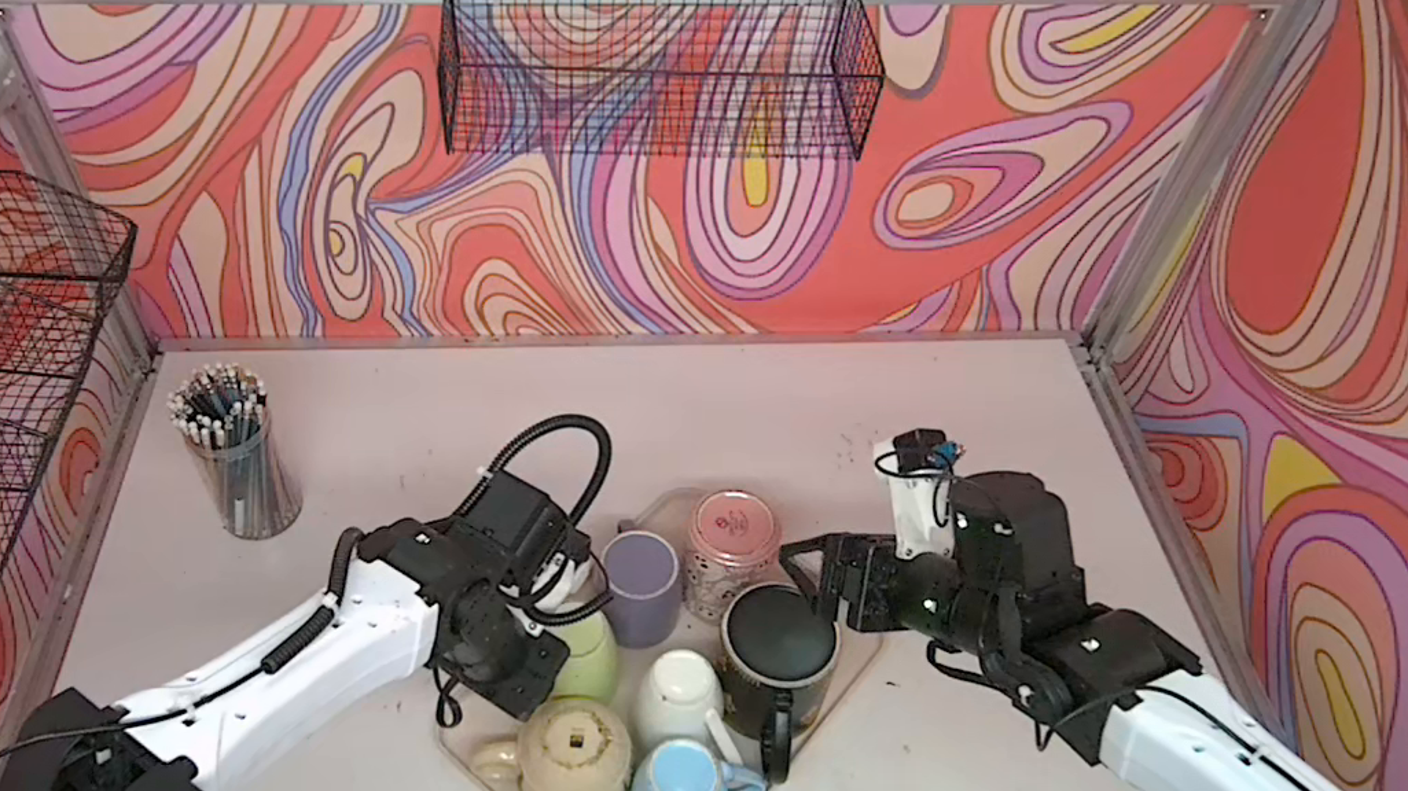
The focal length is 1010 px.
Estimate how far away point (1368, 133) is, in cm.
84.7
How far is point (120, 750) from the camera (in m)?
0.46
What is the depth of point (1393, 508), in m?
0.82
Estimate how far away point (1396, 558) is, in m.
0.82
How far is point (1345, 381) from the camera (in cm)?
87.9
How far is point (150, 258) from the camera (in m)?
1.17
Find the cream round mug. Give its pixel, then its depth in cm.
(577, 760), 81.1 cm
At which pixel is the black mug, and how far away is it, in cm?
(775, 670), 82.6 cm
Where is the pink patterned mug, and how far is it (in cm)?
(731, 534), 91.9 cm
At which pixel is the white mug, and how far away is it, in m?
(679, 695), 0.822 m
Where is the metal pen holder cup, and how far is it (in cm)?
(253, 490), 100.8 cm
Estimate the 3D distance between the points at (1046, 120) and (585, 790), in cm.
81.8
